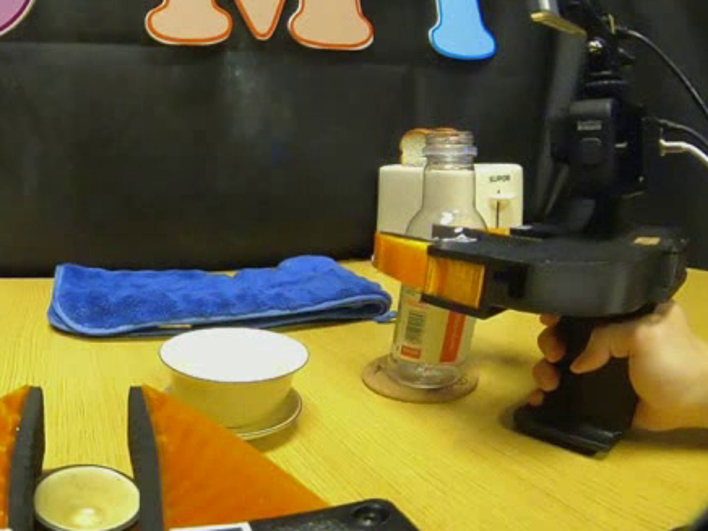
- How far is the saucer seen at <271, 424> from me, looking through this camera, in centimetres? Just the number.
= 29.3
- So which is further, the spot at pixel <361, 387> or the spot at pixel <143, 190>?
= spot at pixel <143, 190>
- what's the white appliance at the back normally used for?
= toasting bread
- depth of the spot at pixel <119, 31> relative to the spot at pixel <323, 395>, how much more
Give it in centimetres. Just the number.
= 14.2
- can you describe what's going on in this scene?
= someone's hand is holding a black and orange gripper up to a clear bottle on a yellowish wooden table. there's also a white bowl-like cup on a saucer, a folded cloth and a toaster with bread in it. the backdrop is black with some colorful cutout letters partly showing at the top.
- quick q: the spot seen at <233, 372> under 40 centimetres from the cam? Write 1 for yes and 0 for no.
= 1
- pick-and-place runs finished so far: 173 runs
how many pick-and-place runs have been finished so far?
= 173 runs
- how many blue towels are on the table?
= just one
